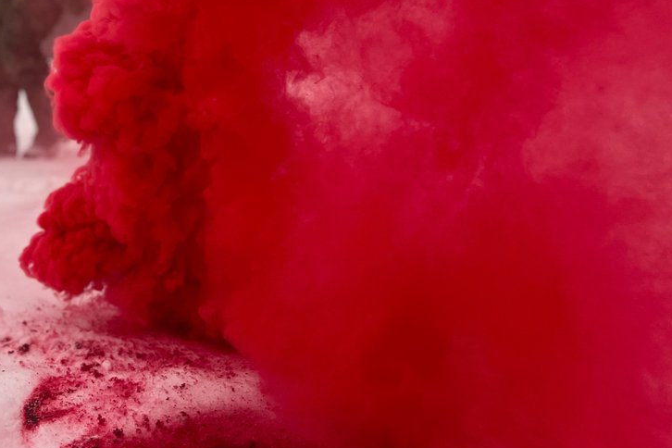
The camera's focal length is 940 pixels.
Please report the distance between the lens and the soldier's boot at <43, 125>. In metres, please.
Somewhere near 4.172 metres.
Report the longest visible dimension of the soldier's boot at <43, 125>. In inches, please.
About 12.6 inches, I think.
